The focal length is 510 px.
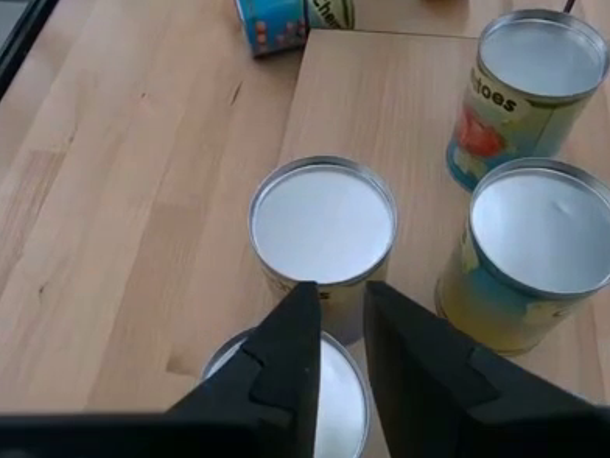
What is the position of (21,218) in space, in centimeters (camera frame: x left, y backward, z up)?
(23.0, -40.2, 0.8)

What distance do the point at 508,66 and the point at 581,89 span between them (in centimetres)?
3.8

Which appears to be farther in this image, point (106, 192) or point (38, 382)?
point (106, 192)

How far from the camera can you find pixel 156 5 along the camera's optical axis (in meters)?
0.526

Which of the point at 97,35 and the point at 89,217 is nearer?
the point at 89,217

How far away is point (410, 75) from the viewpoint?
0.398 metres

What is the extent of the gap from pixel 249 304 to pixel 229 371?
29.0 centimetres

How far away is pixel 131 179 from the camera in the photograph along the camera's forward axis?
41.5 cm

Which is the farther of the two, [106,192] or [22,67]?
[22,67]

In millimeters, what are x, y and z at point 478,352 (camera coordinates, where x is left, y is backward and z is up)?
(-25, -72, -18)

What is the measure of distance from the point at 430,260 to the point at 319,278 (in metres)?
0.134

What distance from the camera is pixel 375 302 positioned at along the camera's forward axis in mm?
93

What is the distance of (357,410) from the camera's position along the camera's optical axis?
18.2 centimetres

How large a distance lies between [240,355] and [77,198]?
0.384 meters

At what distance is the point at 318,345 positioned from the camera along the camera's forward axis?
8.1 cm

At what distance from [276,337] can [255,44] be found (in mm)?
425

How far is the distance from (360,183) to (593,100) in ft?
1.001

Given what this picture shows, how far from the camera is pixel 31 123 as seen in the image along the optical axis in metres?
0.453

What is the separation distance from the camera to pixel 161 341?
1.127 ft

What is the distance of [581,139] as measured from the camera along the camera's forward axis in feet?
1.345

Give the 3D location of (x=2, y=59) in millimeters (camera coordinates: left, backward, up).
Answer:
(304, -495, 169)

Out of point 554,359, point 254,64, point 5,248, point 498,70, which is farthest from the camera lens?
point 254,64

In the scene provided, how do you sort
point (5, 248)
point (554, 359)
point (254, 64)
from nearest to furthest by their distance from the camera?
point (554, 359), point (5, 248), point (254, 64)
